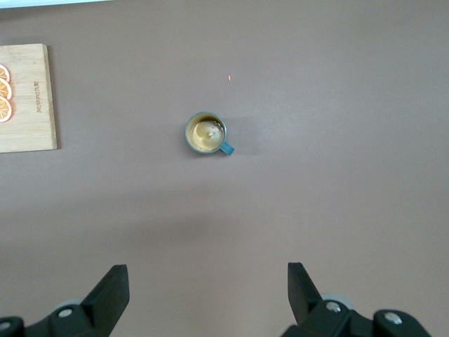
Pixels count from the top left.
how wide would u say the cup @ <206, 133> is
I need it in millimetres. It's about 91mm across.
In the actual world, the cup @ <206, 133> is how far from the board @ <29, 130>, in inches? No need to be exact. I get 16in.
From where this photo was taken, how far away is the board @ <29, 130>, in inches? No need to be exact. Looks like 24in.
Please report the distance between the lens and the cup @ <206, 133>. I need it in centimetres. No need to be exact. That's 63cm.
